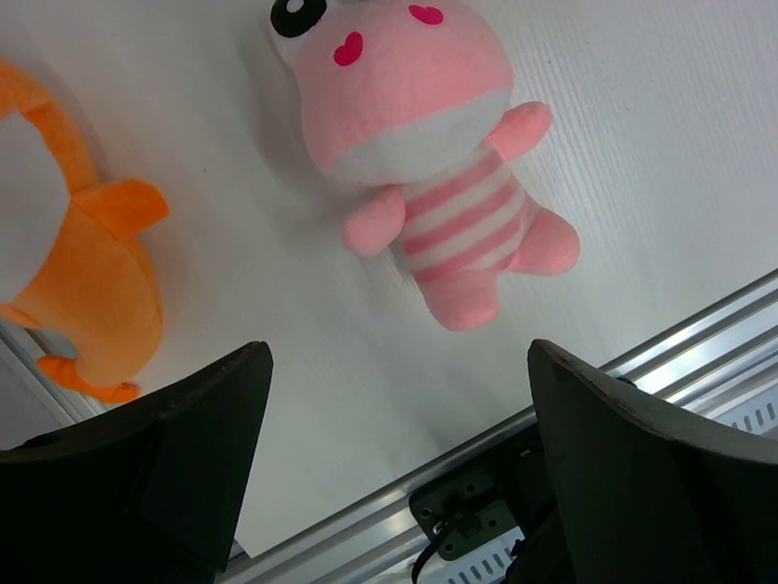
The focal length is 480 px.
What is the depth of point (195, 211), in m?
0.30
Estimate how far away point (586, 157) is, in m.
0.32
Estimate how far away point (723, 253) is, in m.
0.35
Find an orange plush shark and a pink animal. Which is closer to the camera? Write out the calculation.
Orange plush shark: pixel (77, 274), depth ≈ 23.2 cm
Pink animal: pixel (406, 79), depth ≈ 21.0 cm
Depths: 21.0 < 23.2
Closer to the camera: pink animal
